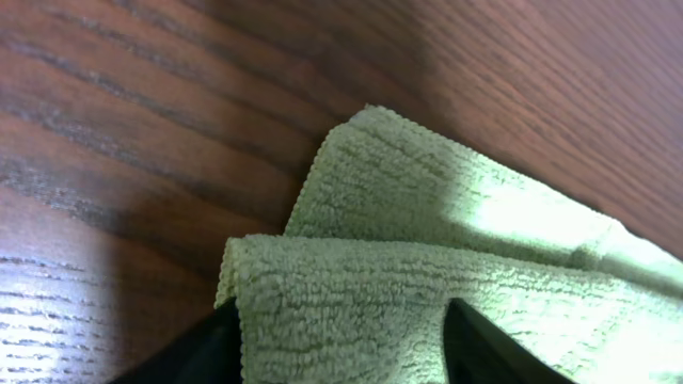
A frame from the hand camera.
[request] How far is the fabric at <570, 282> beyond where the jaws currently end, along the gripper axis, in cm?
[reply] 3.7 centimeters
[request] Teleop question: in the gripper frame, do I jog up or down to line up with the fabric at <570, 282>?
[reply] down
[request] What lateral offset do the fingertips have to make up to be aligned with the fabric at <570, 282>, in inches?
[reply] 3.6 inches right
